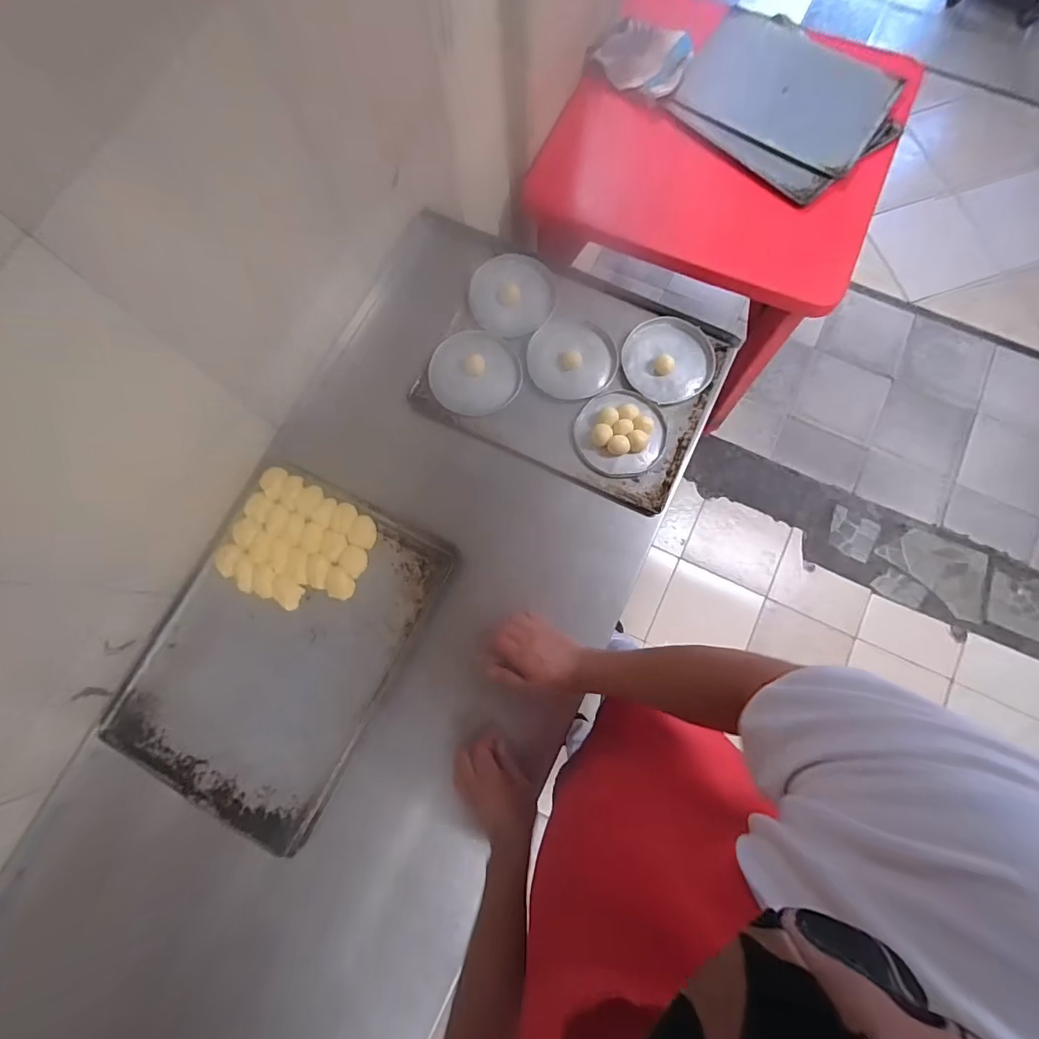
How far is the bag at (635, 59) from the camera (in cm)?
107.9
